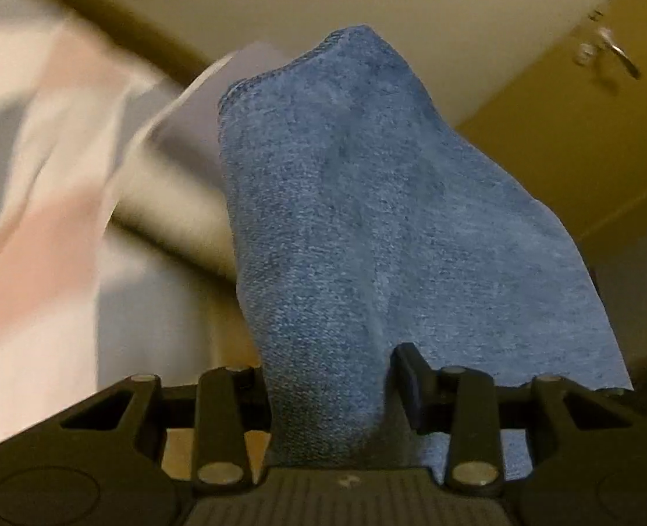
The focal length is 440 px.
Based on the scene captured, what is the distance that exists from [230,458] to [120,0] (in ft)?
5.519

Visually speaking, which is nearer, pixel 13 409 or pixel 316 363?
pixel 316 363

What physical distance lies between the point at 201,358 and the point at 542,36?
48.67 inches

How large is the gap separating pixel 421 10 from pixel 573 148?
23.36 inches

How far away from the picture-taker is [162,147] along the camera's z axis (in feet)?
1.111

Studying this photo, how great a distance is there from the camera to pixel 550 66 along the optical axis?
85.7 cm

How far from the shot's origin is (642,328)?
1.722 metres

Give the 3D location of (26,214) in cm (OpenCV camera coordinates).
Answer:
(-30.6, -4.5, 36.6)

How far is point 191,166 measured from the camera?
34.6 cm

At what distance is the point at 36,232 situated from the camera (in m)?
0.367

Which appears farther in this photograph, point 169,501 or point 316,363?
point 316,363

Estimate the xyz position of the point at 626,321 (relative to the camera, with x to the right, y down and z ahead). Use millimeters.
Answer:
(1513, 312, 1771)

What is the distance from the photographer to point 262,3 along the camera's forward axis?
1174 millimetres

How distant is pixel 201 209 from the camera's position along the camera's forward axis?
369 mm

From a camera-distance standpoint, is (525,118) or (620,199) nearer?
(525,118)

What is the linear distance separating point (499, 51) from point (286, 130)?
1.262 meters

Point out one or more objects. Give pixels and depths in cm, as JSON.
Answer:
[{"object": "metal handle", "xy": [626, 61], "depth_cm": 75.5}, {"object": "patchwork bedspread", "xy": [9, 135], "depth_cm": 35.9}]

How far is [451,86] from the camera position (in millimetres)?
1251
